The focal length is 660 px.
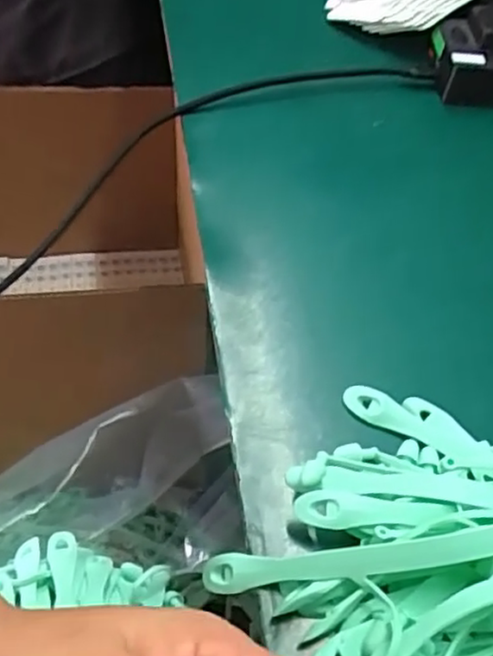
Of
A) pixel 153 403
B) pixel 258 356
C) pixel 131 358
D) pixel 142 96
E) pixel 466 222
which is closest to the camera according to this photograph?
pixel 258 356

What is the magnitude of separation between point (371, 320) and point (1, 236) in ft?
2.575

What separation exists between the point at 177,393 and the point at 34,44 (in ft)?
1.748

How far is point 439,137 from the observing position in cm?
48.0

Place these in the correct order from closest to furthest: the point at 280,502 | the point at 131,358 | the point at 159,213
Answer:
1. the point at 280,502
2. the point at 131,358
3. the point at 159,213

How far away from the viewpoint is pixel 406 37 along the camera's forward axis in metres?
0.534

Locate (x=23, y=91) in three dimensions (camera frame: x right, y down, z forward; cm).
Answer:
(-26.9, -28.7, 83.1)

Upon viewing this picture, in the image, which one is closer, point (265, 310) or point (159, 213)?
point (265, 310)

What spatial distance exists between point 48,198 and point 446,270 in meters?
0.691

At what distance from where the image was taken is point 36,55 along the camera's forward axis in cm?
90.1

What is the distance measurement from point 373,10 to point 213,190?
0.231m

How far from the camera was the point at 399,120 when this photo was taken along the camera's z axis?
1.610 feet

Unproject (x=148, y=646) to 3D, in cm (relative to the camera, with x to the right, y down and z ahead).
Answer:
(-2.7, 8.9, 18.1)

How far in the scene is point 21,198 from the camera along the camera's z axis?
37.69 inches

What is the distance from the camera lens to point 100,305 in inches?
26.82

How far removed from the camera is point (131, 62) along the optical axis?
0.856 m

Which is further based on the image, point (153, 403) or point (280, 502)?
point (153, 403)

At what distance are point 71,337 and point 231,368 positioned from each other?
15.45 inches

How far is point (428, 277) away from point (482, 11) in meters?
0.240

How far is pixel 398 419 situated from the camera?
0.339 metres

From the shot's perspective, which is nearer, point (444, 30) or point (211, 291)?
point (211, 291)

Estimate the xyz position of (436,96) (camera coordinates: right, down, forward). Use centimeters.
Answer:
(15.0, -18.2, 51.7)

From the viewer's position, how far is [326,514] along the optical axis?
292 millimetres
